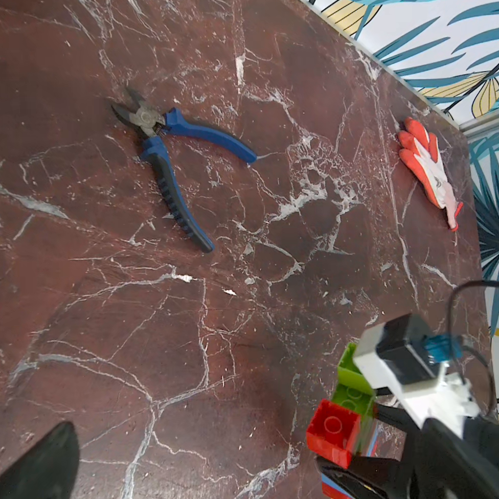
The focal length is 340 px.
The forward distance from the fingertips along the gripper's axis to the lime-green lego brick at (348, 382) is 0.153 m.
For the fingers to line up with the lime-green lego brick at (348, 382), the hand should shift 0.088 m right.
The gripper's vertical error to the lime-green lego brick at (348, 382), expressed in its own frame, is 0.152 m down.
